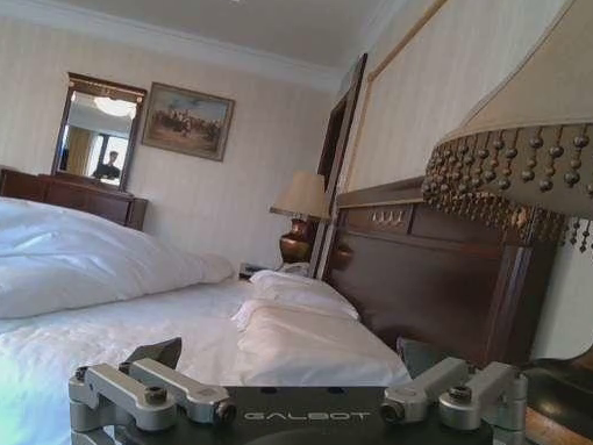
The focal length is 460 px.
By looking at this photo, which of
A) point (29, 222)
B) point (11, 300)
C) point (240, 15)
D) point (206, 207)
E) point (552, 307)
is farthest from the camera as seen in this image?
point (206, 207)

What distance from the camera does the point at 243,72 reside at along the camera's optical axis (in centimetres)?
440.3

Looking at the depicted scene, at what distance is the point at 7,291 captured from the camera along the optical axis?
1.029m

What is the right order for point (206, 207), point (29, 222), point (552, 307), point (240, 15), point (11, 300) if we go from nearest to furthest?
point (552, 307) < point (11, 300) < point (29, 222) < point (240, 15) < point (206, 207)

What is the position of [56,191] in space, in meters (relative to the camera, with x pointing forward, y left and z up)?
(3.772, 2.049, 0.270)

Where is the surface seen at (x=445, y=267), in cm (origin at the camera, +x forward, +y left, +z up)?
(124.5, -40.0, -12.3)

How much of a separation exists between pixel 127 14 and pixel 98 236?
11.304 feet

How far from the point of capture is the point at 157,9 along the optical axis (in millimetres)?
3891

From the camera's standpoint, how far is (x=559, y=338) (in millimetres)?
821

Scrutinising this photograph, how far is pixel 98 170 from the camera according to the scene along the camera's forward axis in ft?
13.898

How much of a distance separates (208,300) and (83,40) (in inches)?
140.18

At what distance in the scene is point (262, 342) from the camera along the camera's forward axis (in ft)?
3.564

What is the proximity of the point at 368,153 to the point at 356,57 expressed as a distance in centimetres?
149.1

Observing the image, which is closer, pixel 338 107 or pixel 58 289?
pixel 58 289

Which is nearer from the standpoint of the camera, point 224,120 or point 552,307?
point 552,307

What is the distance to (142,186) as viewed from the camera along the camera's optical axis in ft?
14.152

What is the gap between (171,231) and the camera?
14.258 feet

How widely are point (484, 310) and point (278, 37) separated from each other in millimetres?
3522

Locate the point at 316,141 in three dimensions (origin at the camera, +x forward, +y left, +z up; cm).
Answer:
(448.8, -19.1, 78.8)

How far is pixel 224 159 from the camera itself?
4.395 m

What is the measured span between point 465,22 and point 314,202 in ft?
5.329

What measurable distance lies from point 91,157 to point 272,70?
6.295 feet
